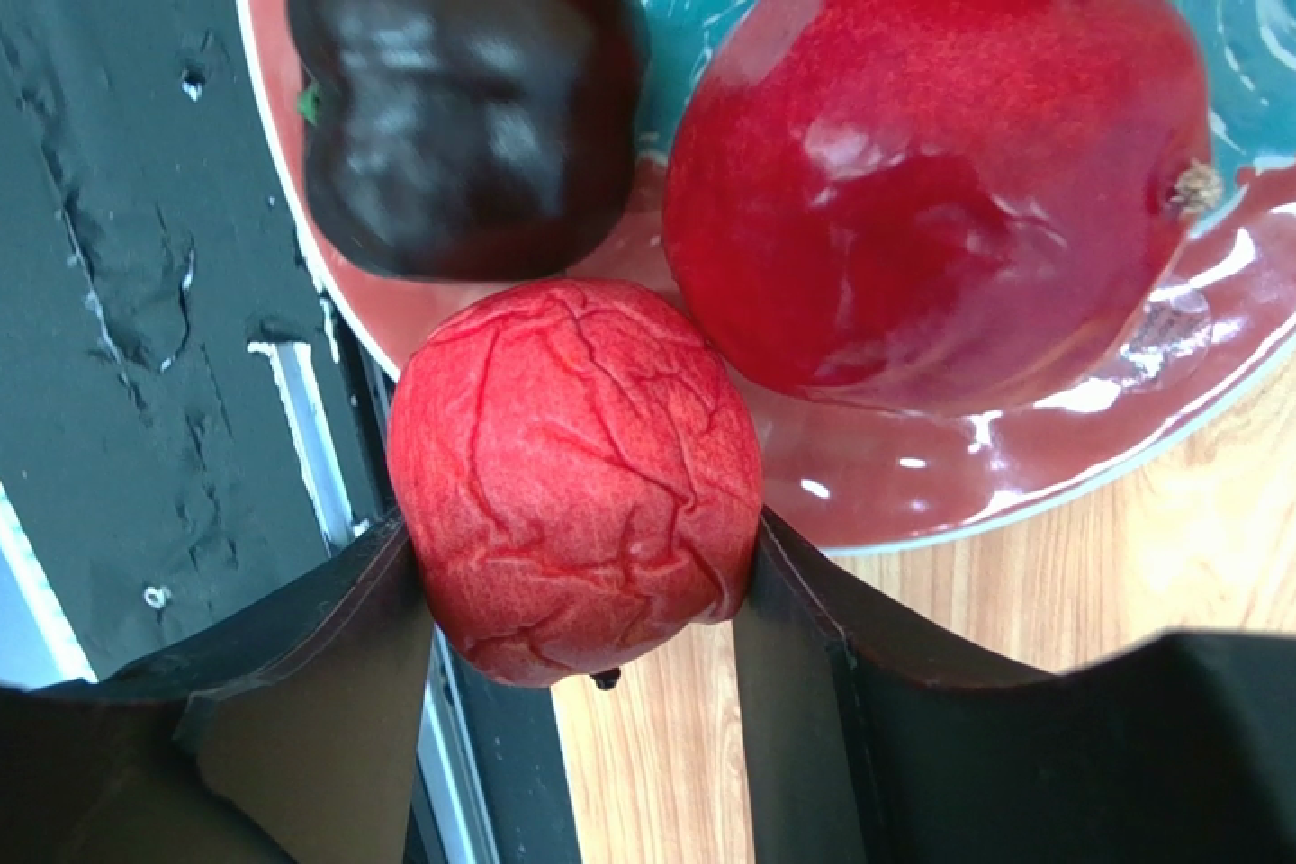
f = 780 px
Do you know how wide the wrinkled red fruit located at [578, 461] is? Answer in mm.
It measures about 57 mm.
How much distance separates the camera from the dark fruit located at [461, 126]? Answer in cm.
Maybe 11.6 cm.
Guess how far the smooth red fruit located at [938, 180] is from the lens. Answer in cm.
I'd say 9.7 cm.
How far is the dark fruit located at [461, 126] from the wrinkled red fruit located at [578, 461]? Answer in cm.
My estimate is 5.3 cm.
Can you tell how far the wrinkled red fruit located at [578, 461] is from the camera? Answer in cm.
Maybe 11.0 cm.
